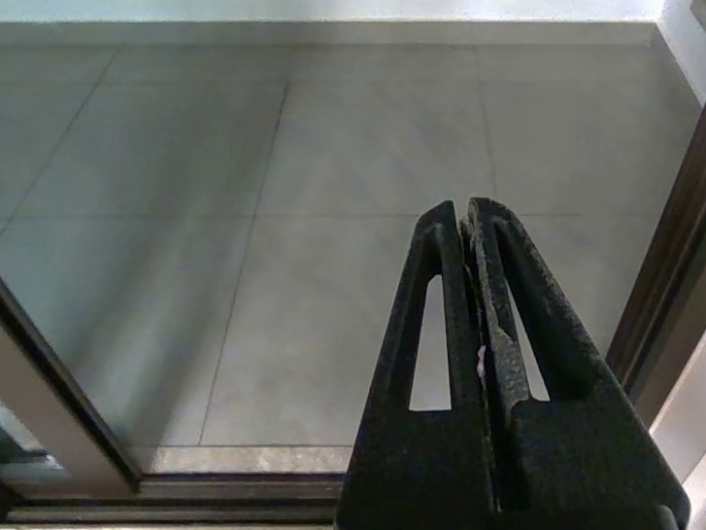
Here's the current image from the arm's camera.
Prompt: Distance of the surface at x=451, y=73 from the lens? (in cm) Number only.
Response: 181.8

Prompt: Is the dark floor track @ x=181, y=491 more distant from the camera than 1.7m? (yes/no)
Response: No

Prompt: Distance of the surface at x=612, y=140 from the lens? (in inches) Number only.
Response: 62.1

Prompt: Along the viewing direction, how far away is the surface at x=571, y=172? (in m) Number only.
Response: 1.514

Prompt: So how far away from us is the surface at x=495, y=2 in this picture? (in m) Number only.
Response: 1.888

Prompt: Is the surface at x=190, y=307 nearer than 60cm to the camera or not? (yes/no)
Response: No

